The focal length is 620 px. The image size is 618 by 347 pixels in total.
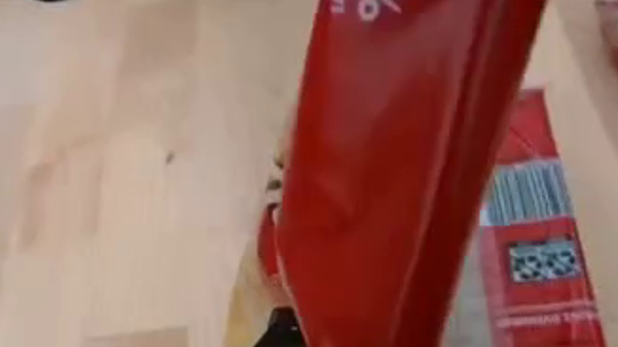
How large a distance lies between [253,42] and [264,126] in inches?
2.44

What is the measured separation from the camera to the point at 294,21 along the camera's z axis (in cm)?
35.0

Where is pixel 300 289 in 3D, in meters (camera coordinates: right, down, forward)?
(-0.001, 0.014, 0.072)

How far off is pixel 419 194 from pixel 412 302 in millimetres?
12

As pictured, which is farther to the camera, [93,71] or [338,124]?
[93,71]

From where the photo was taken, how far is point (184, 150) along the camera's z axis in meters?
0.309

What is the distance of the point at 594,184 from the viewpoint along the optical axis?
0.849 ft

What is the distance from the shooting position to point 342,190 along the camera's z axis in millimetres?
69

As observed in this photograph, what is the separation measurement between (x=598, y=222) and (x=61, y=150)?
0.260 meters

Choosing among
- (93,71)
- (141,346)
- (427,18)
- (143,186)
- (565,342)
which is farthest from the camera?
(93,71)

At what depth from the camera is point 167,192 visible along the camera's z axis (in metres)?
0.295

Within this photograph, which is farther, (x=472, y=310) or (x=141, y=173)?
(x=141, y=173)

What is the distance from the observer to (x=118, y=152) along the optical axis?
0.316m

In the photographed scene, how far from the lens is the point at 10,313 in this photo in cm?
26.9

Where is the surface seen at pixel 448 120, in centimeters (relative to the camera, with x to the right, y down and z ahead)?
(1.4, -0.5, 6.3)

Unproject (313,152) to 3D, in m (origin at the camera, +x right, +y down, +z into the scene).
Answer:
(0.000, -0.002, 0.071)

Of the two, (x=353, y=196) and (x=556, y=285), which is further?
(x=556, y=285)

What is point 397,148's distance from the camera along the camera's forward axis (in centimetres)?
6.5

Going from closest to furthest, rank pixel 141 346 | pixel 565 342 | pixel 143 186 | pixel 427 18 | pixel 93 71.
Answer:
1. pixel 427 18
2. pixel 565 342
3. pixel 141 346
4. pixel 143 186
5. pixel 93 71

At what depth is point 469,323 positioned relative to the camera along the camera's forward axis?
22.1 cm

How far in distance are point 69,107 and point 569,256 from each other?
0.875ft
